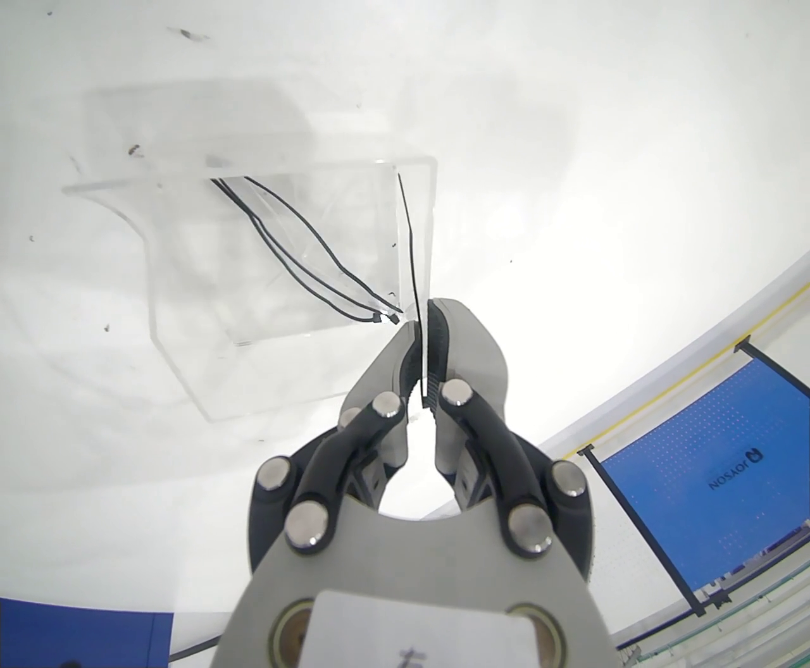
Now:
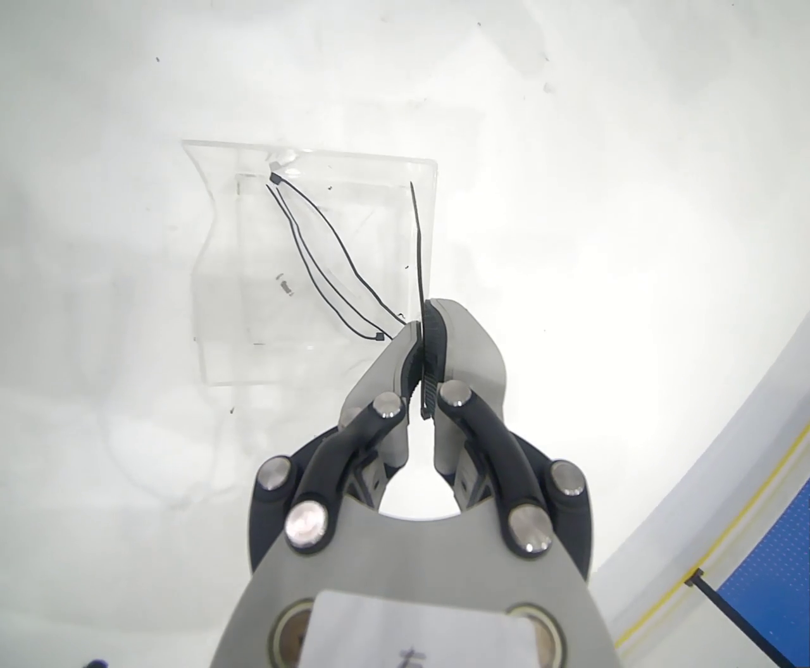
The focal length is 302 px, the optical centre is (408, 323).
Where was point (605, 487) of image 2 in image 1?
[530, 406]
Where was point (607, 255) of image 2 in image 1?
[610, 173]
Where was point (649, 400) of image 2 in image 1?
[596, 337]
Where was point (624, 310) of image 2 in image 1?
[605, 244]
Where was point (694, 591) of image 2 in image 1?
[581, 459]
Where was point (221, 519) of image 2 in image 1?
[128, 432]
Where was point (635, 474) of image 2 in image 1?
[560, 398]
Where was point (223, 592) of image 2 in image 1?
[147, 488]
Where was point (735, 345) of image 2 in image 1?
[698, 293]
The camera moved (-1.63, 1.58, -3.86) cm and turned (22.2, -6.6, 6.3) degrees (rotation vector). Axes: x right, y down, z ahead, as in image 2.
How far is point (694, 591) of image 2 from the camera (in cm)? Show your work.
Same point in image 1: (581, 459)
Lens distortion: too large to triangulate
Depth ≈ 179.1 cm
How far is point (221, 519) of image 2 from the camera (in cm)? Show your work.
Same point in image 1: (128, 432)
Lens distortion: too large to triangulate
Depth ≈ 17.5 cm
